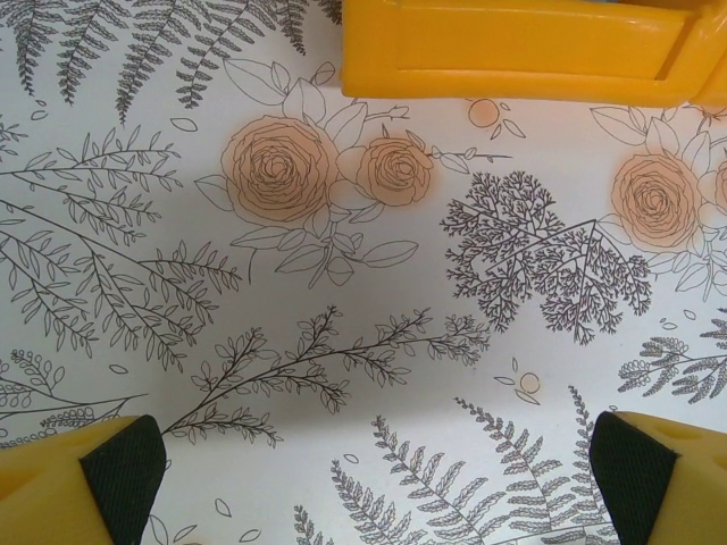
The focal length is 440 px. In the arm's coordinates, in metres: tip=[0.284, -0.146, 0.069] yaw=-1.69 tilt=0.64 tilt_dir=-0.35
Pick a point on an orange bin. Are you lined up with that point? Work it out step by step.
Orange bin: pixel (523, 51)
Where the gripper would land if lowered vertically: (347, 403)
Error right in the image ~ 0.049 m
Error up in the image ~ 0.106 m
Image right, in the arm's axes = (cos(yaw), sin(yaw)) = (cos(-1.69), sin(-1.69)) = (-0.119, -0.993)
Image up, in the arm's axes = (-sin(yaw), cos(yaw)) = (0.993, -0.119)
Move = error right * image right + error up * image up = 0.049 * (-0.119, -0.993) + 0.106 * (0.993, -0.119) = (0.099, -0.061) m
Target = tip + move = (0.284, -0.146) + (0.099, -0.061) = (0.383, -0.207) m
Distance to move = sqrt(0.099**2 + (-0.061)**2) = 0.116 m
Lined up (within 0.02 m)? 0.116 >= 0.02, so no
